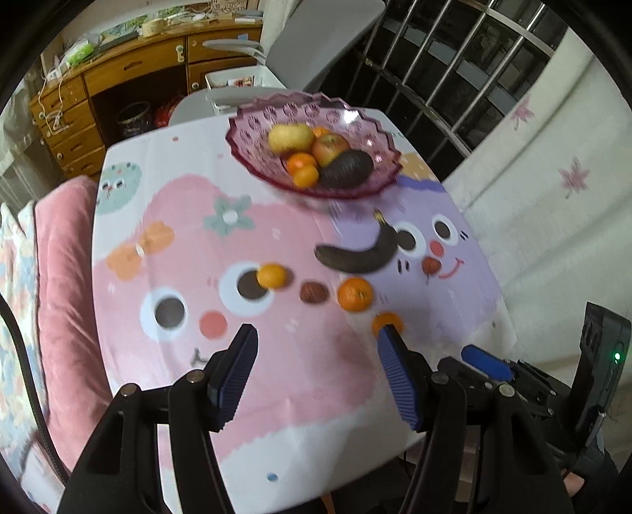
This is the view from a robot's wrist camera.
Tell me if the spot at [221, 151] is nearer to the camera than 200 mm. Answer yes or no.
no
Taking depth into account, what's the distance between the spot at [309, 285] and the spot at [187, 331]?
15.5 cm
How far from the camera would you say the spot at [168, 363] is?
23.1 cm
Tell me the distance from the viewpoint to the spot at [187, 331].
25.1 cm
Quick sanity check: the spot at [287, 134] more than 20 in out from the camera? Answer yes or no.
no
